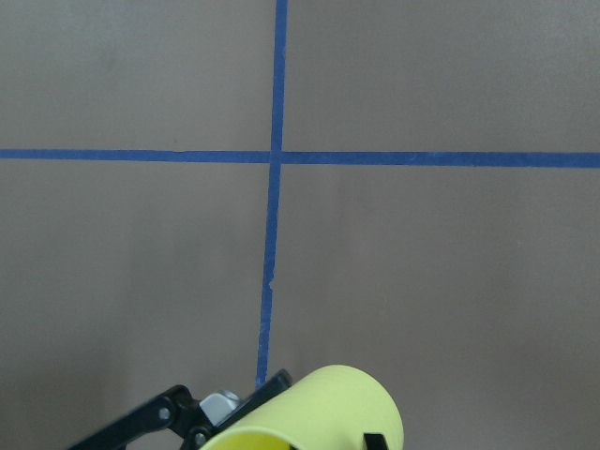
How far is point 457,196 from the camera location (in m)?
0.306

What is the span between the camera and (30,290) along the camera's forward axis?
45.7 centimetres

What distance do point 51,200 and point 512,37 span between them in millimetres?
441

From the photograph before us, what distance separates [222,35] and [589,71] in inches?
10.90

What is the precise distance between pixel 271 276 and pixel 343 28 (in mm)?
204

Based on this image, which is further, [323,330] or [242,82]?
[242,82]

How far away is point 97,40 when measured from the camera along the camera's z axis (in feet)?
1.378

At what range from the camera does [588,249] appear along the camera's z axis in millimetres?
278

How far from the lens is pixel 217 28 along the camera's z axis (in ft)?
1.223

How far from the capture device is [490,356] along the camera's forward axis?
0.982ft

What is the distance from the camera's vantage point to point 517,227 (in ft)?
0.959

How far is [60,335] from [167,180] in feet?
0.670

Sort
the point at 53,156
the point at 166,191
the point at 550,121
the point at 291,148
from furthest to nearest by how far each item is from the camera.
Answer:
1. the point at 53,156
2. the point at 166,191
3. the point at 291,148
4. the point at 550,121

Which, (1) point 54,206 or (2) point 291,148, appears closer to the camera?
(2) point 291,148

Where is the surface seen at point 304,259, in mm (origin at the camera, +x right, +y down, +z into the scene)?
(3, 29, 347)

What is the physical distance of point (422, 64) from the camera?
1.028 feet

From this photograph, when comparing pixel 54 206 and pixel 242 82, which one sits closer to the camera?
pixel 242 82

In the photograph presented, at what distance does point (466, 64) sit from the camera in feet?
0.993

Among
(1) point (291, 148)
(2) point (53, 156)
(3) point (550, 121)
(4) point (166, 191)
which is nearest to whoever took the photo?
(3) point (550, 121)

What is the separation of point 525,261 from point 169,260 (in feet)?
0.951

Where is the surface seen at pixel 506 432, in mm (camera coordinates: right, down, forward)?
(142, 144, 296)

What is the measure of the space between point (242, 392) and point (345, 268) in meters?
0.142

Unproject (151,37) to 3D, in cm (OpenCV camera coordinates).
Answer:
(-13.7, -17.2, 39.7)
